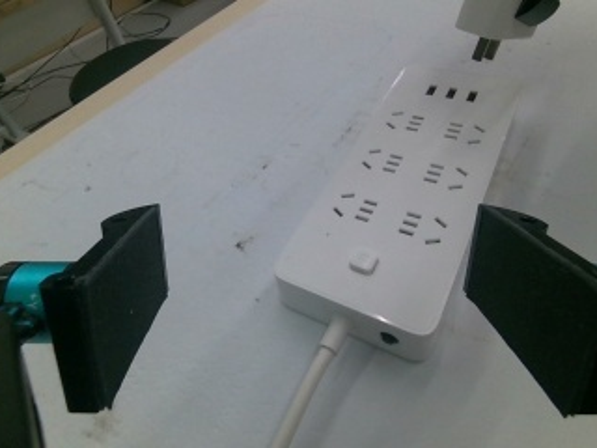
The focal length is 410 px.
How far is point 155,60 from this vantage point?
0.497m

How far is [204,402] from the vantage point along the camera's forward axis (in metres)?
0.204

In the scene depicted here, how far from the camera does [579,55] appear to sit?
35.3 centimetres

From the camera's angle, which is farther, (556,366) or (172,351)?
(172,351)

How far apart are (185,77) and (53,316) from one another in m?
0.405

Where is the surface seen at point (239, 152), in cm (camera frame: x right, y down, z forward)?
(-4.9, -5.9, 33.1)

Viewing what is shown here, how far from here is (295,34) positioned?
1.487 feet

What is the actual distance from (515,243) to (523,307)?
13mm

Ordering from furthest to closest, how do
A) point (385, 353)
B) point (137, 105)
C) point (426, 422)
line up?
point (137, 105)
point (385, 353)
point (426, 422)

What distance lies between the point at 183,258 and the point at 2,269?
18.8cm

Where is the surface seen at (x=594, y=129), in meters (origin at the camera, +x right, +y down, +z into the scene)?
(0.208, -0.066, 0.293)

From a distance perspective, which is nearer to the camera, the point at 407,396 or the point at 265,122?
the point at 407,396

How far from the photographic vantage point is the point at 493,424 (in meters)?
0.182

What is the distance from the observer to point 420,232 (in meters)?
0.219

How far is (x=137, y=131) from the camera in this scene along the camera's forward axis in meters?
0.373

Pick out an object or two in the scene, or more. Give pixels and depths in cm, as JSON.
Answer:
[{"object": "square switch", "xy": [362, 260], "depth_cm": 20.9}, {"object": "charger", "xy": [497, 19], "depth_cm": 21.5}, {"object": "power strip", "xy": [405, 204], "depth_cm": 23.2}]

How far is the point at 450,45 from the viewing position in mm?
391

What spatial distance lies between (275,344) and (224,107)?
9.54 inches
